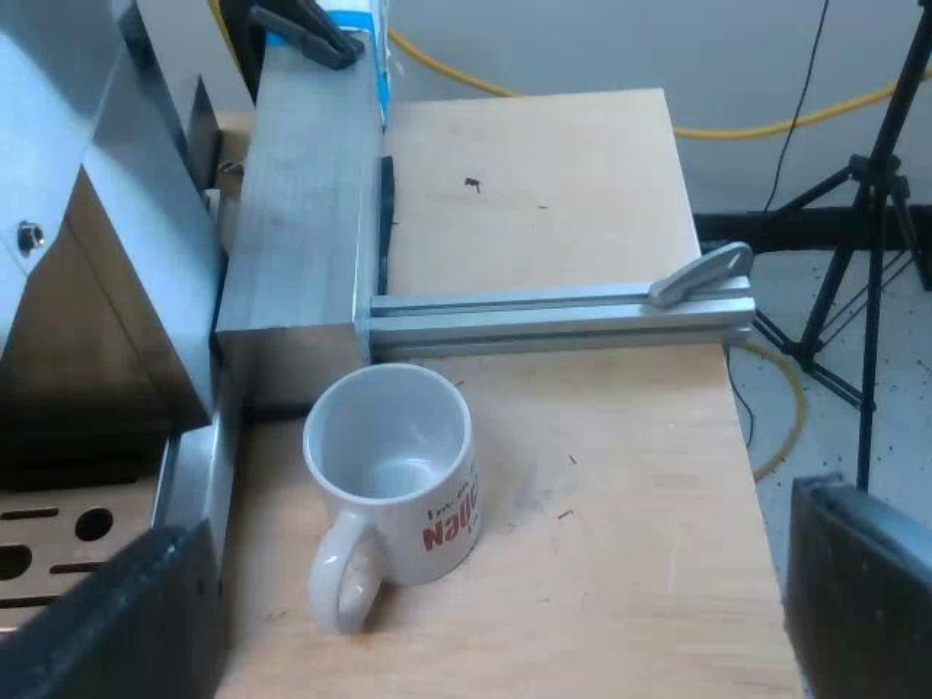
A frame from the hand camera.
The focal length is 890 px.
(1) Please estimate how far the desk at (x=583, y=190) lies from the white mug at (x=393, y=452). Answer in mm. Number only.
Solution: 278
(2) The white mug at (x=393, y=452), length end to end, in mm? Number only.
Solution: 115
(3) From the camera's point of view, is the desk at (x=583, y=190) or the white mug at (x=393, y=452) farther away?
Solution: desk
